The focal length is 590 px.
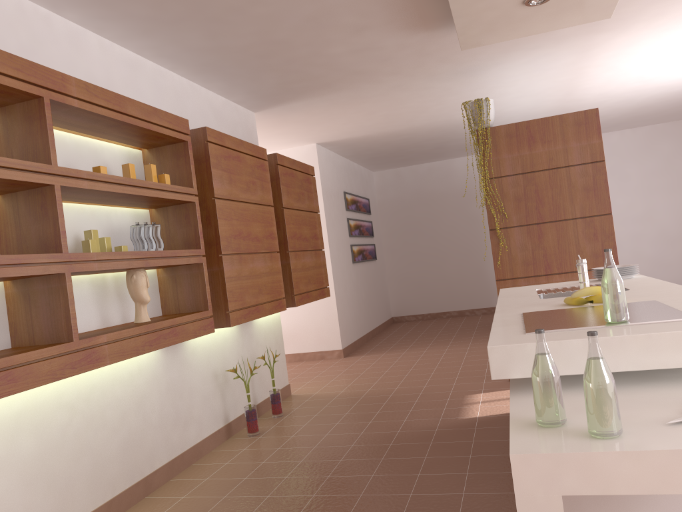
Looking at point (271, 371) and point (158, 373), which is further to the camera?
point (271, 371)

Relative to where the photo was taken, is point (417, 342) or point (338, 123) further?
point (417, 342)

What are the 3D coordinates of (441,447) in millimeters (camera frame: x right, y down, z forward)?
(562, 1070, 3311)

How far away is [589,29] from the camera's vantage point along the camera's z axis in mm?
4141

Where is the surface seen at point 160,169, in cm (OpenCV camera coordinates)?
(-102, -49, 333)

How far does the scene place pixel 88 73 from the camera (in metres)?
3.11

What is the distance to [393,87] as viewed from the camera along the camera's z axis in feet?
16.2

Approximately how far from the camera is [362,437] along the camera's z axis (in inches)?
145

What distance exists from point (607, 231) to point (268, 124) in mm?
3159

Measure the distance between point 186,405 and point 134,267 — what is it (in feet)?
4.14

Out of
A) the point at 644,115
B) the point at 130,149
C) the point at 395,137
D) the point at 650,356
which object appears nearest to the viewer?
the point at 650,356

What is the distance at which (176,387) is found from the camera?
3.52 metres

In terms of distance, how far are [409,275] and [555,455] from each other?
27.5 ft

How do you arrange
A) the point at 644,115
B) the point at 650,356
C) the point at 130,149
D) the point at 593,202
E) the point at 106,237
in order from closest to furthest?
the point at 650,356 < the point at 106,237 < the point at 130,149 < the point at 593,202 < the point at 644,115

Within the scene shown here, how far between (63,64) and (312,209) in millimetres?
2618

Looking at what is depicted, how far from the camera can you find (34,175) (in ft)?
7.13

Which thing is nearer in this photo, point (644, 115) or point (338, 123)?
point (338, 123)

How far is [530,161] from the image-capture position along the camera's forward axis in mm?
4556

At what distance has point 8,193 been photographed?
91.0 inches

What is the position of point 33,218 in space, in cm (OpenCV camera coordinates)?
(-120, -15, 230)

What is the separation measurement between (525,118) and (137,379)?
5.46 meters

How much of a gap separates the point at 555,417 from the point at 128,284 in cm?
216

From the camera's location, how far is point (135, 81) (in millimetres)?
3513
